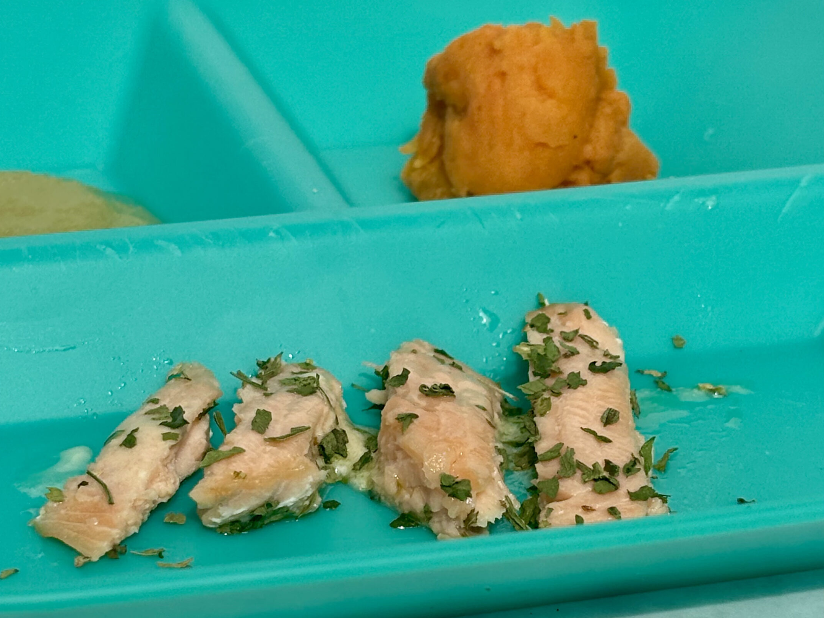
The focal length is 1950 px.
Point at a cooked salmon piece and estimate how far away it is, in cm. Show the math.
Pixel: (584, 420)
Endpoints: (559, 305), (606, 520)
Span in pixels = sqrt((606 - 559)^2 + (520 - 305)^2) = 220 px
True span ≈ 3.6 cm
Depth = focal length * true span / span in pixels = 1950 * 3.6 / 220 = 31.9 cm
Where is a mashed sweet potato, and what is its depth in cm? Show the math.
Pixel: (523, 116)
Endpoints: (401, 149), (628, 104)
Span in pixels = sqrt((628 - 401)^2 + (149 - 104)^2) = 231 px
True span ≈ 4.5 cm
Depth = focal length * true span / span in pixels = 1950 * 4.5 / 231 = 38.0 cm
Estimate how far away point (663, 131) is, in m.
0.440
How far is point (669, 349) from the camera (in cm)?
35.1
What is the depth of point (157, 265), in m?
0.333
